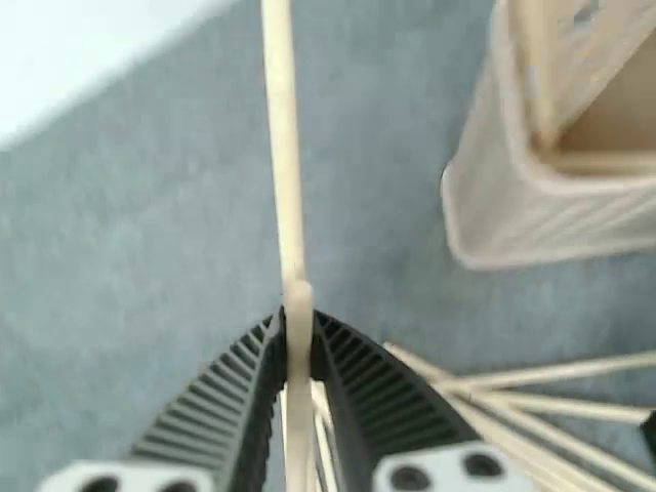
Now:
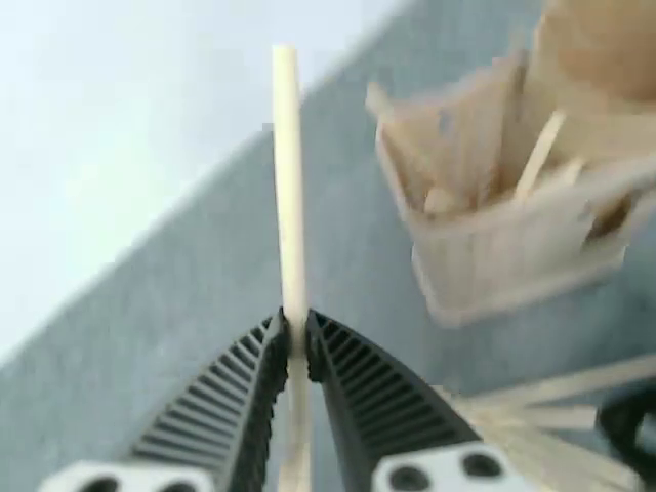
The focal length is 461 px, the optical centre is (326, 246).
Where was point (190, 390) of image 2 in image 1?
on the gripper
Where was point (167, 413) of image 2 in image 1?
on the gripper
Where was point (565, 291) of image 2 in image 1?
[603, 262]
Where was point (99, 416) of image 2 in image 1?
[35, 305]
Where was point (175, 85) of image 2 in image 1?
out of view
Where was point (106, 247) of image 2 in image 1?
[53, 100]
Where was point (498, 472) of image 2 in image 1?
on the gripper
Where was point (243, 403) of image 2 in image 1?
on the gripper
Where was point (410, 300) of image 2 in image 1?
[424, 239]
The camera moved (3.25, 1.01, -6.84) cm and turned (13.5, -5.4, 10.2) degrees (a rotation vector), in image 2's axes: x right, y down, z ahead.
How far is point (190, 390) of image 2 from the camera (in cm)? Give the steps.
In image 1: it moves with the camera, so can't triangulate
Estimated depth: about 9.5 cm
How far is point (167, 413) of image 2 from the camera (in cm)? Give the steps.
In image 1: it moves with the camera, so can't triangulate
Estimated depth: about 8.9 cm
